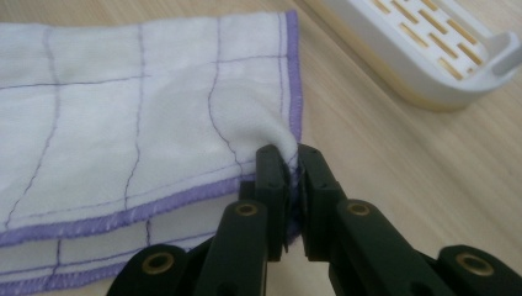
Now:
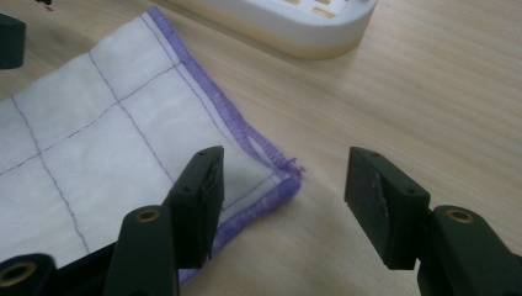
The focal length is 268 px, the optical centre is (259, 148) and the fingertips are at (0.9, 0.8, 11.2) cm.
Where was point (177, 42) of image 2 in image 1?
[294, 37]
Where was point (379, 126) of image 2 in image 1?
[458, 195]
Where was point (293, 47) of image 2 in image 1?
[406, 90]
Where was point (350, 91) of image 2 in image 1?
[442, 151]
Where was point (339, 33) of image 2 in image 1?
[457, 96]
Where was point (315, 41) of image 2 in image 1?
[430, 93]
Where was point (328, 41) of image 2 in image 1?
[443, 98]
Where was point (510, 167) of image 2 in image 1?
out of view
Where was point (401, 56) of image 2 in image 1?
[504, 134]
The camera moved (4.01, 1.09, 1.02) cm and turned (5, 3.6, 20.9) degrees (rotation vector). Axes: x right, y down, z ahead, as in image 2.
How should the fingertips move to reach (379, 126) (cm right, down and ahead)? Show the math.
In image 1: (458, 195)
Lens distortion: small
With the camera's turn undone = (458, 195) rotated by (-5, -3.6, -20.9) degrees = (442, 147)
Parallax in x = 442 − 379 = 63 px
Pixels from centre = 442 − 259 = 183 px
Depth = (focal length × move right − pixels from centre × move ahead) ÷ parallax = (268 × 4.01 − 183 × 1.02) ÷ 63 = (1074.68 − 186.66) ÷ 63 = 888.02 ÷ 63 = 14.1 cm
Right of the camera = (x − centre x) × depth ÷ focal length = (379 − 259) × 14.1 ÷ 268 = 6.3 cm
Down from the camera = (y − centre y) × depth ÷ focal length = (126 − 148) × 14.1 ÷ 268 = -1.2 cm
From the fingertips = (right, down, depth) − fingertips = (6.3, -1.2, 14.1) − (0.9, 0.8, 11.2) = (5.4, -2.0, 2.9) cm
Between the fingers? no
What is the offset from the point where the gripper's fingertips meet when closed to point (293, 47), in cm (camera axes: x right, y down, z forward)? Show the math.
In image 1: (406, 90)
Lens distortion: small
With the camera's turn undone = (406, 90) rotated by (-5, -3.6, -20.9) degrees = (358, 72)
Parallax in x = 358 − 293 = 65 px
Pixels from centre = 358 − 259 = 99 px
Depth = (focal length × move right − pixels from centre × move ahead) ÷ parallax = (268 × 4.01 − 99 × 1.02) ÷ 65 = (1074.68 − 100.98) ÷ 65 = 973.7 ÷ 65 = 15.0 cm
Right of the camera = (x − centre x) × depth ÷ focal length = (293 − 259) × 15.0 ÷ 268 = 1.9 cm
Down from the camera = (y − centre y) × depth ÷ focal length = (47 − 148) × 15.0 ÷ 268 = -5.7 cm
From the fingertips = (right, down, depth) − fingertips = (1.9, -5.7, 15.0) − (0.9, 0.8, 11.2) = (1.0, -6.5, 3.8) cm
Between the fingers? no
